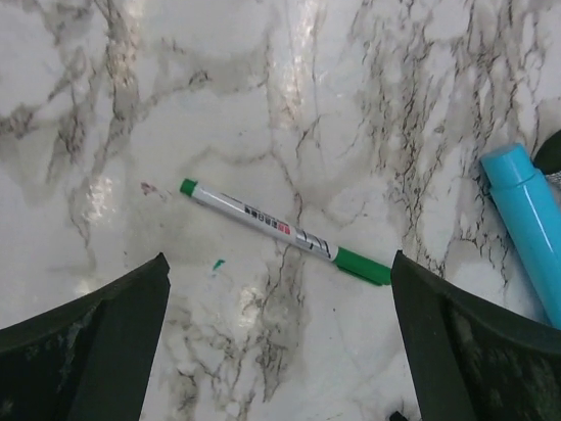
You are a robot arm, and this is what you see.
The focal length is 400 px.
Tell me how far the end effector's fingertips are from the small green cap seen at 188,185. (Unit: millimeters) 105 mm.
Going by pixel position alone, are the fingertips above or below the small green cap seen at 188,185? Below.
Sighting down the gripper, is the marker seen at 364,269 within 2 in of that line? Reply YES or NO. NO.
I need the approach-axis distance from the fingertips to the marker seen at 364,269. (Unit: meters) 0.055 m.
